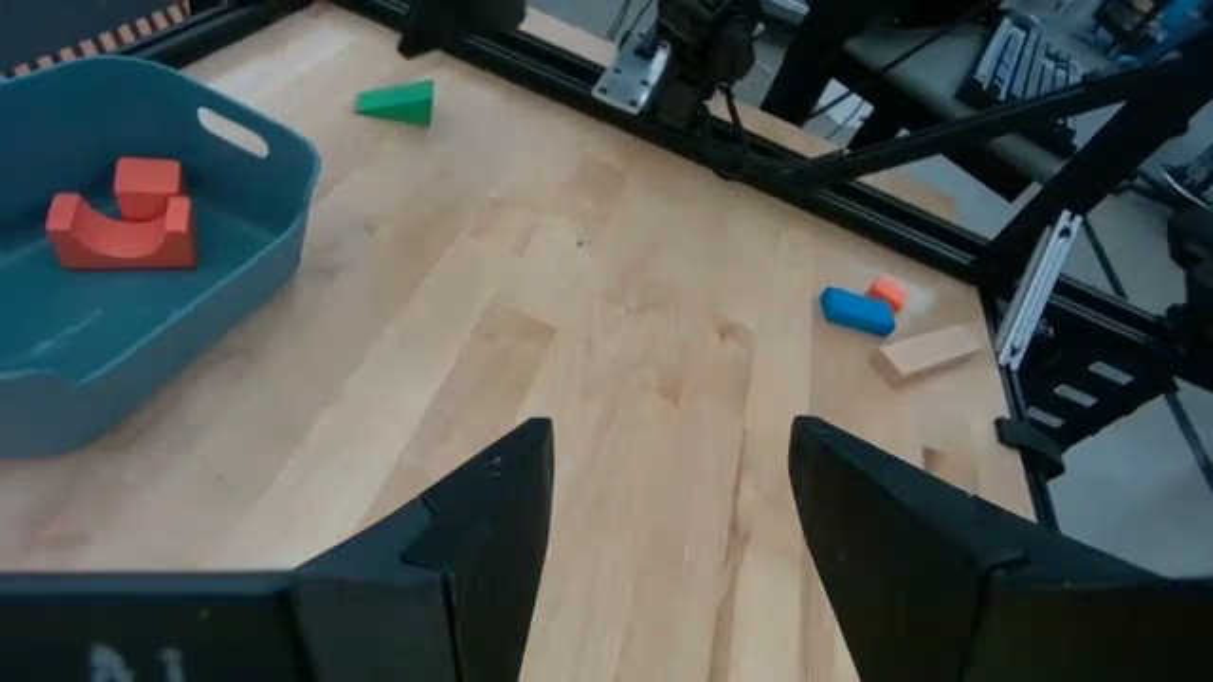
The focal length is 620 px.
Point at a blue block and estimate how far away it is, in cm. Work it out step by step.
Position in the image: (857, 311)
Edge pixels: (821, 301), (892, 321)
Apparent size = sqrt((892 - 821)^2 + (321 - 301)^2) = 74 px
Physical size ≈ 6.4 cm
Distance from the camera = focal length * physical size / apparent size = 620 * 6.4 / 74 = 53.6 cm
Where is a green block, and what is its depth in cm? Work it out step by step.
Position in the image: (402, 103)
Edge pixels: (357, 103), (433, 103)
Apparent size = 433 - 357 = 76 px
Physical size ≈ 6.2 cm
Distance from the camera = focal length * physical size / apparent size = 620 * 6.2 / 76 = 50.6 cm
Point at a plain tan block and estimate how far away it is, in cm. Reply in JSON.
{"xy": [923, 353], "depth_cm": 50.8}
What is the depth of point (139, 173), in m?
0.35
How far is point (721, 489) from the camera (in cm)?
37.4
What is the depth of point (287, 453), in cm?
30.8
